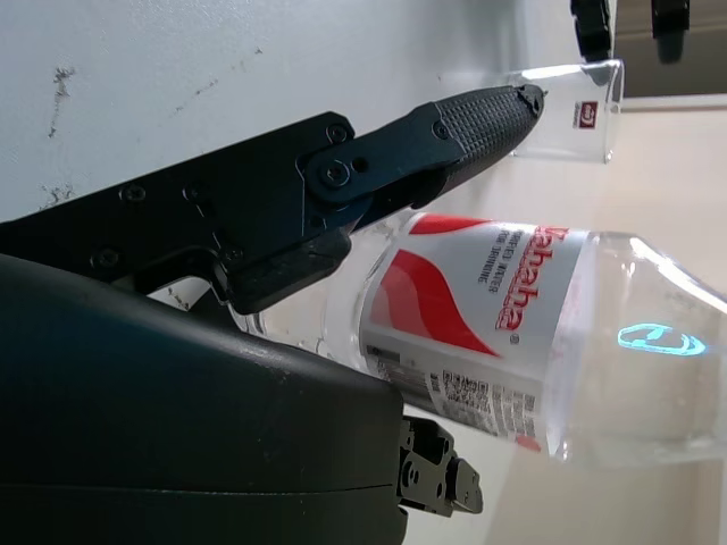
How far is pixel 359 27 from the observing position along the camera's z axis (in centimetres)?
17.8

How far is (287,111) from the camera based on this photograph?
0.514ft

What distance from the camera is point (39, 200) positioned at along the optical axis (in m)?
0.103

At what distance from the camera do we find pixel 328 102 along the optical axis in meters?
0.174

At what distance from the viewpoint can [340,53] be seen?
17.2cm

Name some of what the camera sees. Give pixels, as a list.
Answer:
- bottle (511, 329)

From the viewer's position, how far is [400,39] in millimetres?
203
